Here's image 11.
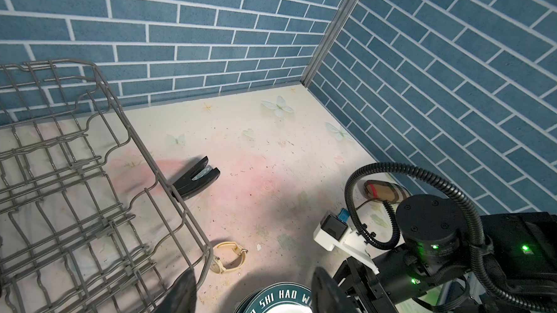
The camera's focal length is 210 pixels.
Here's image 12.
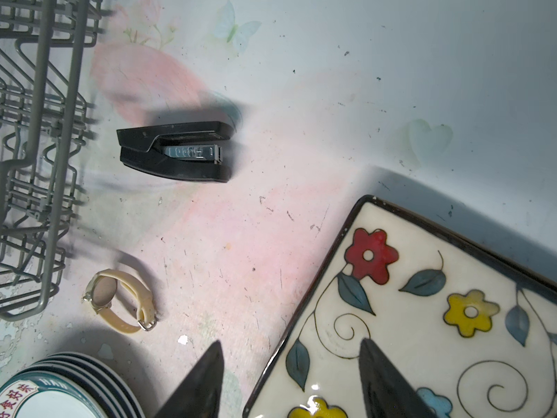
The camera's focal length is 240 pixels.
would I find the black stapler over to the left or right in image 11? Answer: left
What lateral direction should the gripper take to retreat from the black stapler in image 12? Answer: right
